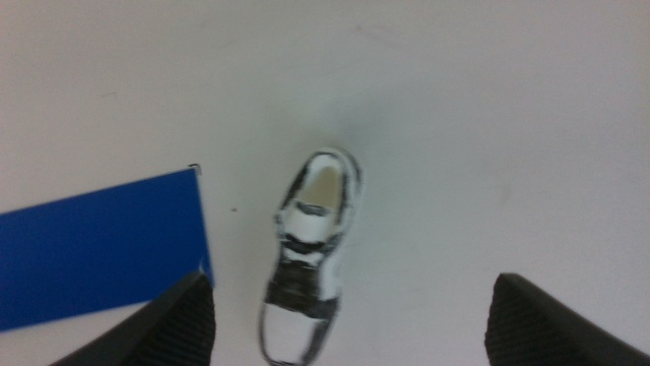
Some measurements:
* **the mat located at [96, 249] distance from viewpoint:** 38.5 cm
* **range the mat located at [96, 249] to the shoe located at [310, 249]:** 19.7 cm
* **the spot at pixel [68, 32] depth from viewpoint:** 42.7 cm
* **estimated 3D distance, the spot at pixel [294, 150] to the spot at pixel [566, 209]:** 21.0 cm
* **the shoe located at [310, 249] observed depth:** 30.5 cm
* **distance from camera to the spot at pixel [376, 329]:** 34.4 cm
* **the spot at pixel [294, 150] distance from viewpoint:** 37.4 cm
